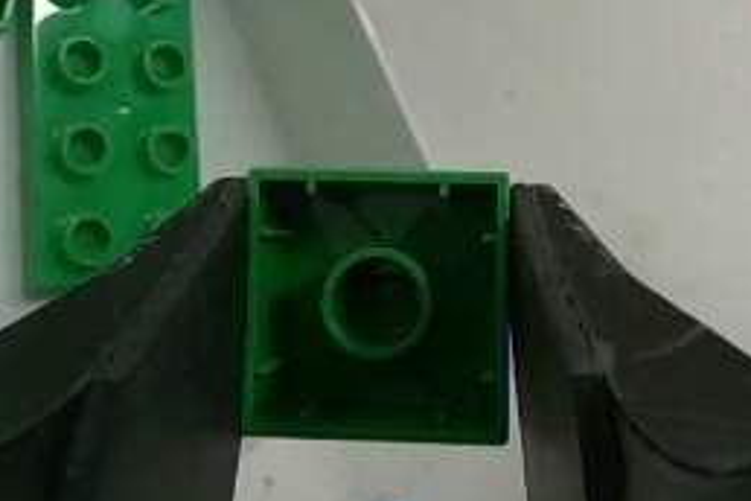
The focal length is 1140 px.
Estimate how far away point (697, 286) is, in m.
0.31
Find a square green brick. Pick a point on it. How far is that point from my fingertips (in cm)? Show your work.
Where the fingertips would meet: at (400, 207), depth ≈ 14.9 cm
Square green brick: at (376, 307), depth ≈ 14.4 cm
Forward = object depth − fingertip depth = 14.4 − 14.9 = -0.5 cm
Right of the fingertips ≈ -0.3 cm
Down from the fingertips ≈ 1.2 cm
Total distance = √(forward² + right² + down²) = √((-0.5)² + (-0.3)² + 1.2²) = 1.3 cm
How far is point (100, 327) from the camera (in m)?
0.09
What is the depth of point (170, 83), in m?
0.21
